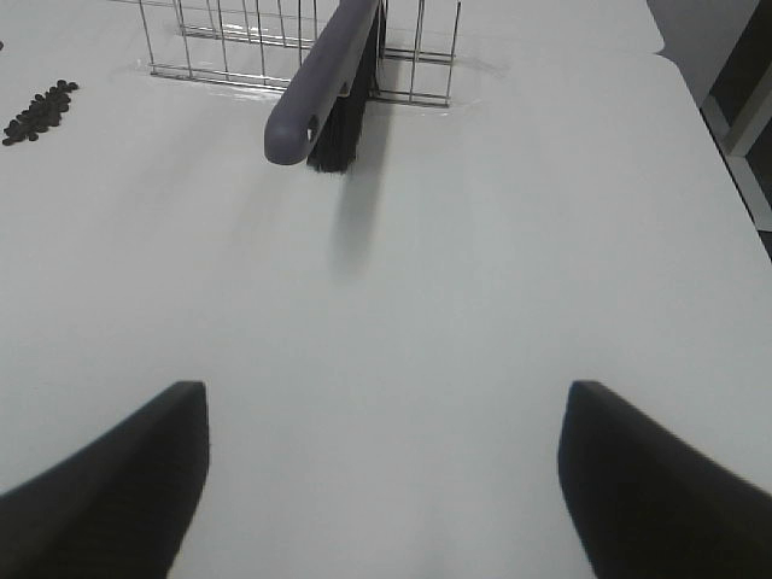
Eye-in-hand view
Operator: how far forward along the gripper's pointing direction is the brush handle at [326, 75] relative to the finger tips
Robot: Estimated 323 mm.
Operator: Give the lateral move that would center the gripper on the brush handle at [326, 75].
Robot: Best guess: 33 mm to the left.
